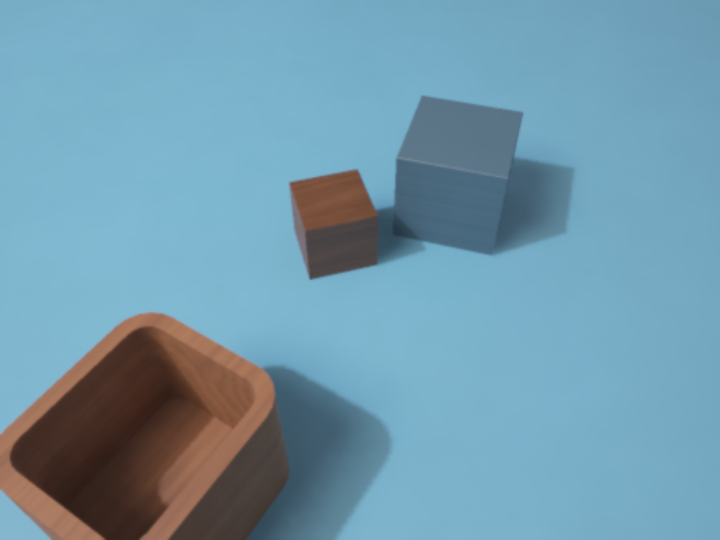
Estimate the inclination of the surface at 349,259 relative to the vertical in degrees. 0°
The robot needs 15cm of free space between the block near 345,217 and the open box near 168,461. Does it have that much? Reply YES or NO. NO
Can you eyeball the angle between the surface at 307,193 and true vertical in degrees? 90°
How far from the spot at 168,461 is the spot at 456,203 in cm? 17cm
